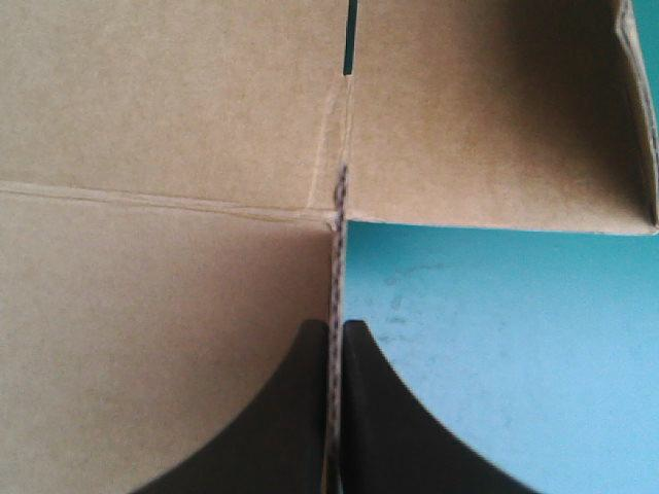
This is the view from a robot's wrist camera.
[request] When you look at this picture and think about how far things are from the camera, which would you say is nearer, the spot at pixel (x=337, y=393) or the spot at pixel (x=609, y=455)?
[reply] spot at pixel (x=337, y=393)
[request] From where this photo was taken, how far away is the spot at pixel (x=613, y=261) (centimeters)? Round it.
[reply] 29
[request] How far off is the spot at pixel (x=470, y=256) from the spot at pixel (x=609, y=455) (centimeters)? Round it.
[reply] 13
[request] In this image, which is closer: the spot at pixel (x=366, y=313) or the spot at pixel (x=308, y=437)?
[reply] spot at pixel (x=308, y=437)
[request] I'm trying to figure out if the spot at pixel (x=245, y=454) or the spot at pixel (x=470, y=256) is closer to the camera. Which?
[reply] spot at pixel (x=245, y=454)
[request] how far is it the spot at pixel (x=613, y=261) to the spot at pixel (x=337, y=393)
Report lengths in centimeters. Round it.
[reply] 25
